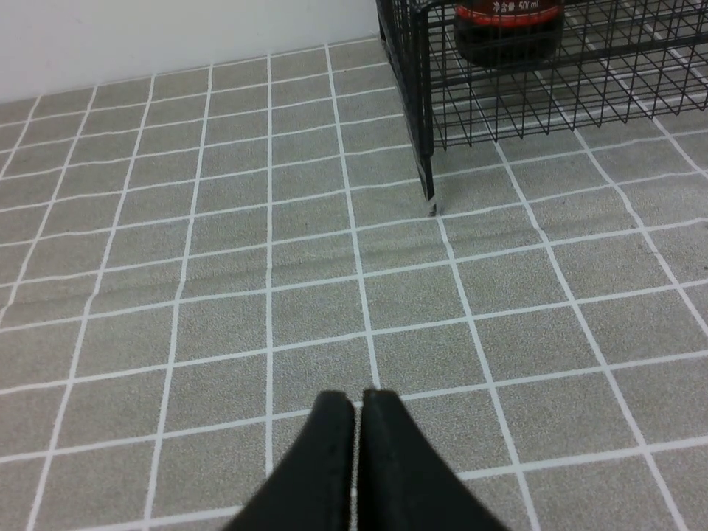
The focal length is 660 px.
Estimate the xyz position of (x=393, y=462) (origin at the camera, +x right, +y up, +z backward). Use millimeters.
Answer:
(5, -26, -89)

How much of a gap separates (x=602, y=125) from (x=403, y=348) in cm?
22.0

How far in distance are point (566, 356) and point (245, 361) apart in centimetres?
14.7

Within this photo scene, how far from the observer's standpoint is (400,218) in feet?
1.26

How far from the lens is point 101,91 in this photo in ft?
1.84

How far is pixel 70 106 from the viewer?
0.55 metres

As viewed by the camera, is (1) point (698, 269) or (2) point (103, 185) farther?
(2) point (103, 185)

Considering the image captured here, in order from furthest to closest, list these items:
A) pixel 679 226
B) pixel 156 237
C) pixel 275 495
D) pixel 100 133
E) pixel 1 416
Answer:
pixel 100 133 > pixel 156 237 > pixel 679 226 > pixel 1 416 > pixel 275 495

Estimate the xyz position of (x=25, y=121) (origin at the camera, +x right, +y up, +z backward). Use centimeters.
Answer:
(-26.4, 11.6, -53.4)

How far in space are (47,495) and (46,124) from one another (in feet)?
1.14

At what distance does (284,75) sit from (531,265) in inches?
11.50

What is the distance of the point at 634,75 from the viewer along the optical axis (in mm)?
463

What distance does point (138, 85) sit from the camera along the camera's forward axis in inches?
22.06

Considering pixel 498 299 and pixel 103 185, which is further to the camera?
pixel 103 185

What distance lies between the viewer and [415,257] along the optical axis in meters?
0.36

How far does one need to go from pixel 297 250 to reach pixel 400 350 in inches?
3.78

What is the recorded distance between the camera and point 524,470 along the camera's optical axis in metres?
0.26

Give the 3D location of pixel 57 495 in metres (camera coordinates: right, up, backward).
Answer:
(-0.122, -0.095, -0.273)

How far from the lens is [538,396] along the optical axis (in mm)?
281

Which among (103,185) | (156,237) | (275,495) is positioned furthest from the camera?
(103,185)

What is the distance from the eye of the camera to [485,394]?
28.5 centimetres

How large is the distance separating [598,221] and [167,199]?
0.26 metres

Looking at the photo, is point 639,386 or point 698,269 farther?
point 698,269
